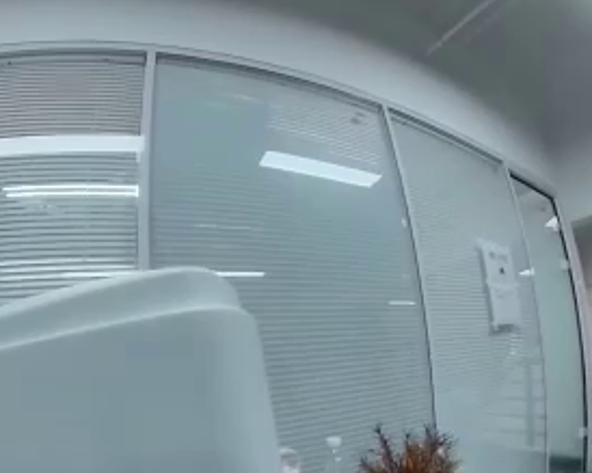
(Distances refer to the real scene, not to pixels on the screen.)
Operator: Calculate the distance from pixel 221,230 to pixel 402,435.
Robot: About 0.955 m, straight-line.
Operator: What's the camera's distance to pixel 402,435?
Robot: 1.002 m from the camera.
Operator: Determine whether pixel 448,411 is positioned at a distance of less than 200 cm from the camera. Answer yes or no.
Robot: yes
